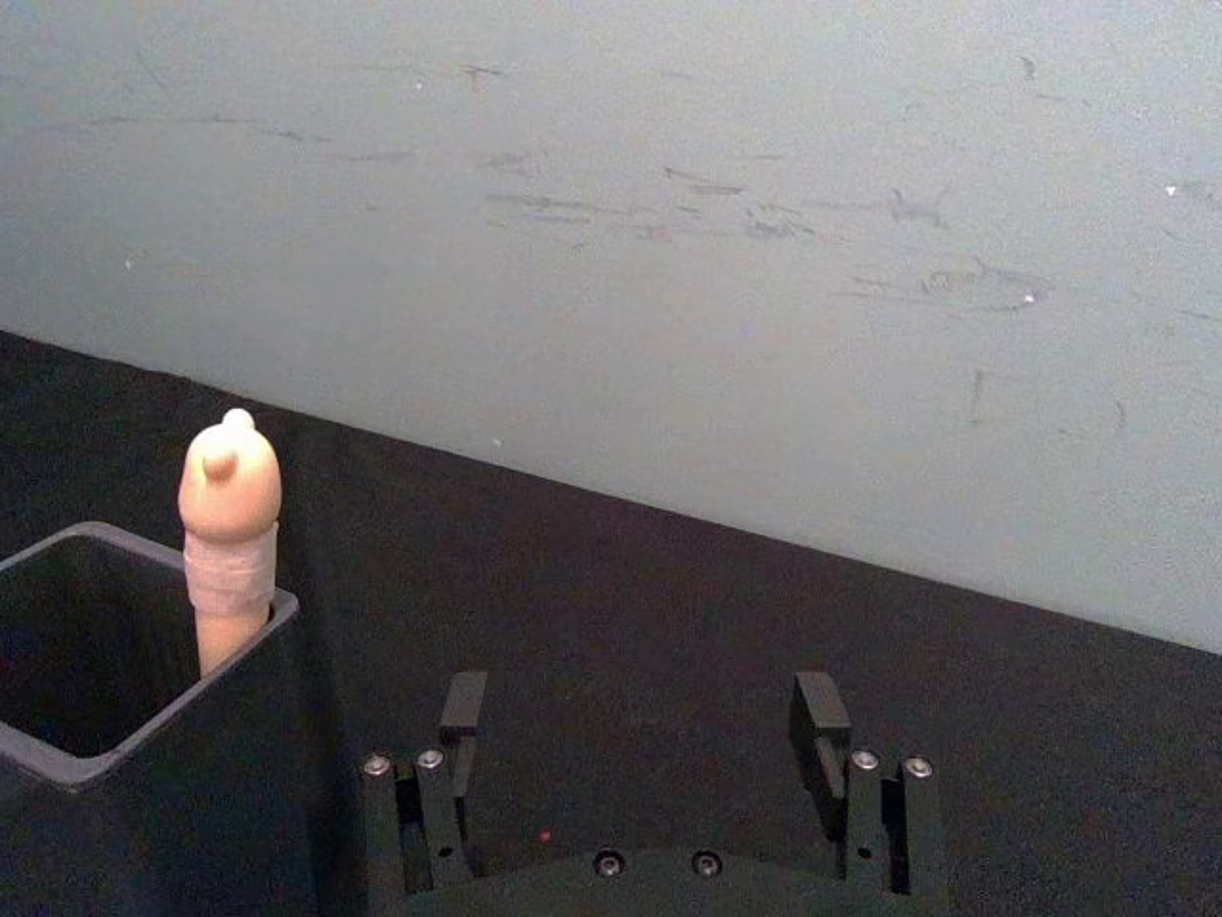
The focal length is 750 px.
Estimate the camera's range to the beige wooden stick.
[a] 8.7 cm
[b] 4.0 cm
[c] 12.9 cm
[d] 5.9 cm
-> c
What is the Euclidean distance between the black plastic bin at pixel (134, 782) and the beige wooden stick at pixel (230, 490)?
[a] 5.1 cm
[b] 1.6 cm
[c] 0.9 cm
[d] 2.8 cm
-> a
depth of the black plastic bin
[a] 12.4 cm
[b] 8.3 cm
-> a
